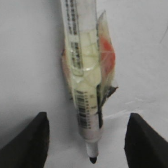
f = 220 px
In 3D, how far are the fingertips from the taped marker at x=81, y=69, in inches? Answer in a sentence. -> Measured from the fingertips, the taped marker at x=81, y=69 is 1.7 in away.
